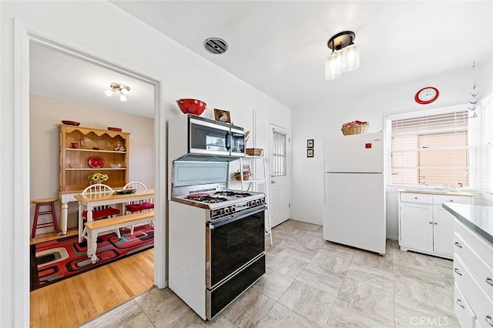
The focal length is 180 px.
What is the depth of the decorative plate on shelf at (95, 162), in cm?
410.5
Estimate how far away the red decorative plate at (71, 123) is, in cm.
358.2
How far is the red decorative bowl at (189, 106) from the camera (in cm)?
190.7
